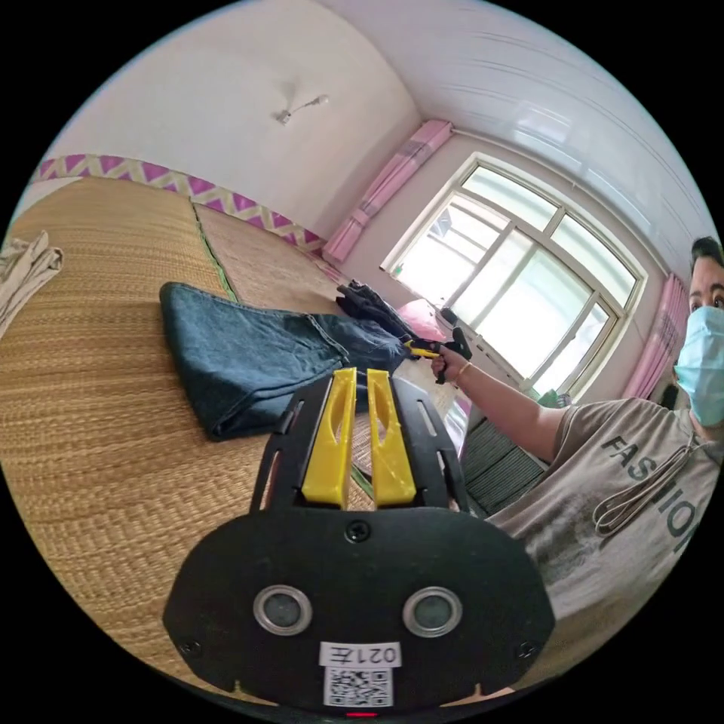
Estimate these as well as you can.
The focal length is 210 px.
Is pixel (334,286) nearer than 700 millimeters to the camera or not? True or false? false
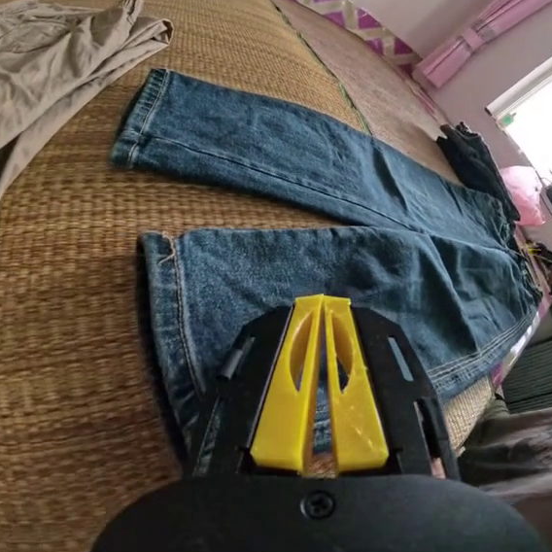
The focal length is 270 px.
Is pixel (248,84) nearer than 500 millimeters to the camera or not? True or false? true
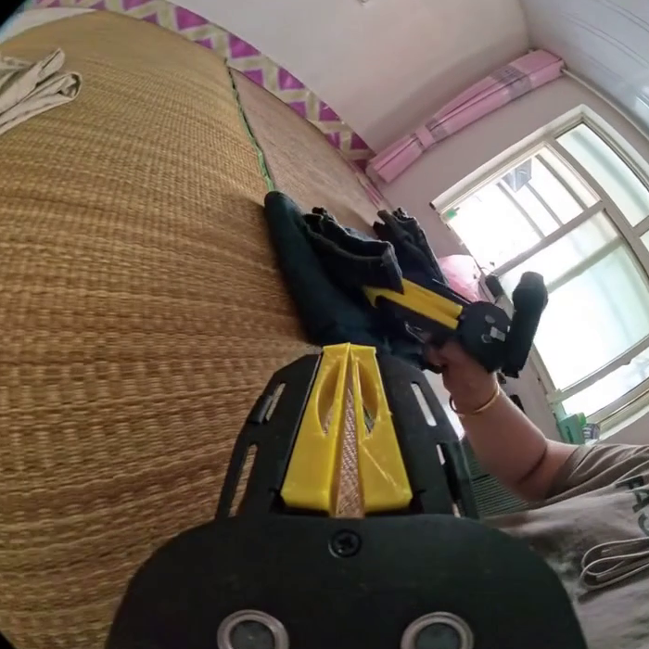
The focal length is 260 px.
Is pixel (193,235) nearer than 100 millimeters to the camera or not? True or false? false
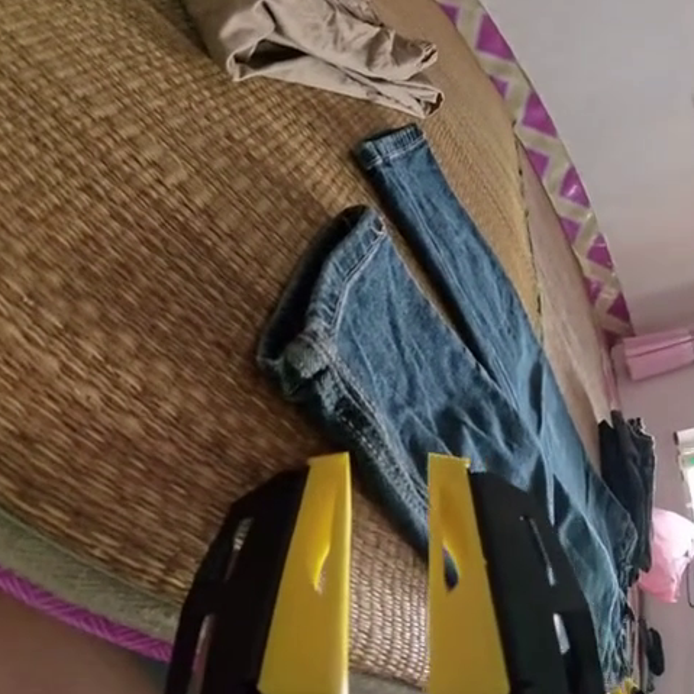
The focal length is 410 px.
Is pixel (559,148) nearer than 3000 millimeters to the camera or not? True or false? true
